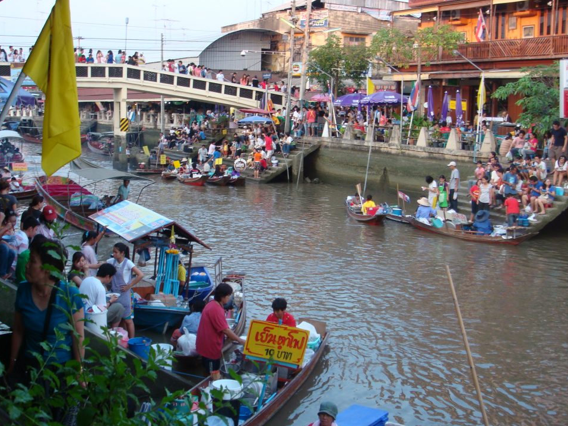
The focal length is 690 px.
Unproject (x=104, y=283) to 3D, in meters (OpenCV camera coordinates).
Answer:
(-2.44, 0.96, 9.22)

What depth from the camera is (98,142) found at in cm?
4293

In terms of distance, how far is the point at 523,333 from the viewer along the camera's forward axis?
12.1m

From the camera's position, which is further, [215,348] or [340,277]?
[340,277]

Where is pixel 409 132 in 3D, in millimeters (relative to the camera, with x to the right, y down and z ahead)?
(5362, -3442, 29571)

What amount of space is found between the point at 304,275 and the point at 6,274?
802cm

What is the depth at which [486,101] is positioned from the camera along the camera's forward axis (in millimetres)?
33327

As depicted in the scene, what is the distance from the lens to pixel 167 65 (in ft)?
142

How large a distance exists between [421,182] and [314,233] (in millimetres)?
8973

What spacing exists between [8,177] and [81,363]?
21974mm

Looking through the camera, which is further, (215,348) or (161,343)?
(161,343)

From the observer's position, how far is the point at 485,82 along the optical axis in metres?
32.3

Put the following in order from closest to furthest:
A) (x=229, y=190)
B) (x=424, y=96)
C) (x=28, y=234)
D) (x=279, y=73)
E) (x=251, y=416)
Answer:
(x=251, y=416)
(x=28, y=234)
(x=229, y=190)
(x=424, y=96)
(x=279, y=73)

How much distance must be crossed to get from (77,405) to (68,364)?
0.30 m

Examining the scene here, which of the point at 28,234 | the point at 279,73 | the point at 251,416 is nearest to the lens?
the point at 251,416

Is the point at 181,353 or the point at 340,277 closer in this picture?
the point at 181,353

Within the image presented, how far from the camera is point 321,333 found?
34.7ft

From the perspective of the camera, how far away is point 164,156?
35728 mm

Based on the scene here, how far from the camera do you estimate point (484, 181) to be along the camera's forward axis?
786 inches

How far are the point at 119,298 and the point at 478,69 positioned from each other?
24.5m

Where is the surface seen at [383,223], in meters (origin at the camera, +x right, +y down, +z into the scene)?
(3.11, 0.34, 21.65)

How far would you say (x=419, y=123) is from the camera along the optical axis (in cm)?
3024

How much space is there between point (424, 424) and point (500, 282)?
759cm
